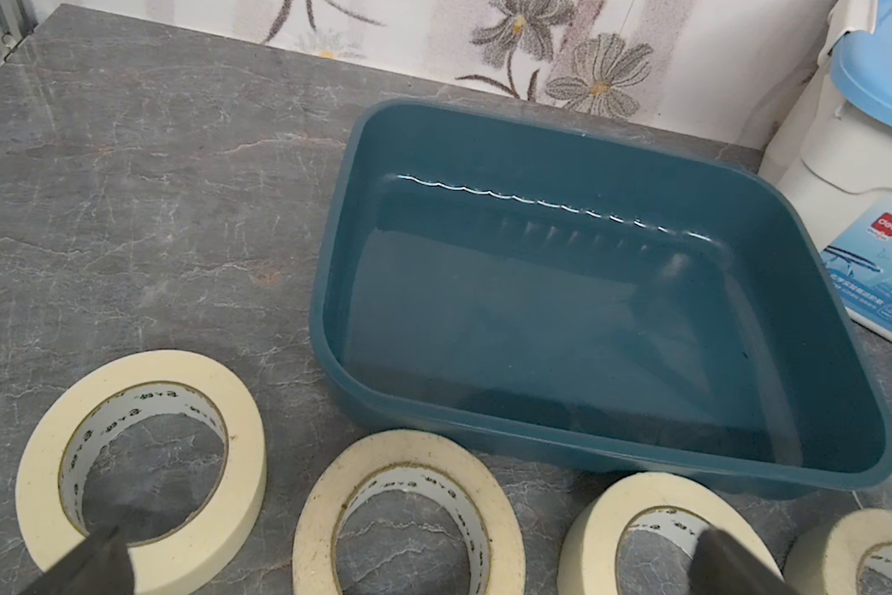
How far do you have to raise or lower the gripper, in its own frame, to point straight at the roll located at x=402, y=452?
down by 15.3 cm
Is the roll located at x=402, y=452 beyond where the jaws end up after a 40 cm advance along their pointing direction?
no
